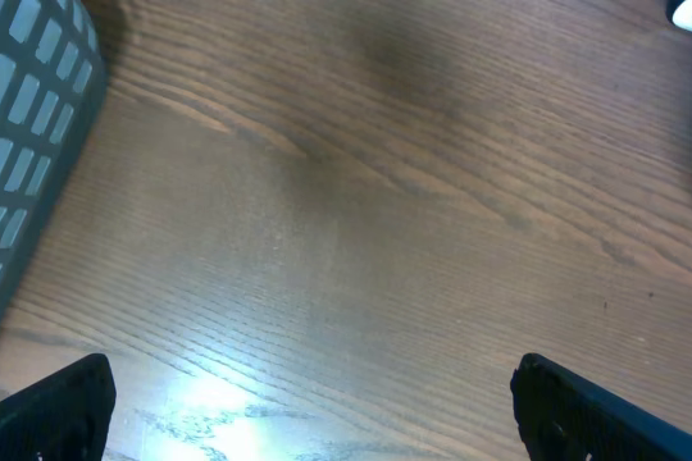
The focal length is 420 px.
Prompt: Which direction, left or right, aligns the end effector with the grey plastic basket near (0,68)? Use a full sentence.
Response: For alignment with the grey plastic basket near (0,68), the direction of travel is left.

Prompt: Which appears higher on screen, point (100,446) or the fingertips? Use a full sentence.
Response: The fingertips are higher in the shot.

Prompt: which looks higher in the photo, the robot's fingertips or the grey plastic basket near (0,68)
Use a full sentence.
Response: In the photo, the grey plastic basket near (0,68) appears higher than the robot's fingertips.

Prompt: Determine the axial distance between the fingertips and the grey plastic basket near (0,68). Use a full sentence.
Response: The remaining forward travel before the fingers are even with the grey plastic basket near (0,68) is 137 millimetres.

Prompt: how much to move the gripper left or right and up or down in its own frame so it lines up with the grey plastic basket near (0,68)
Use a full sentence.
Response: To center the grey plastic basket near (0,68) on the tool axis, the gripper moves 145 millimetres to the left and 56 millimetres up.

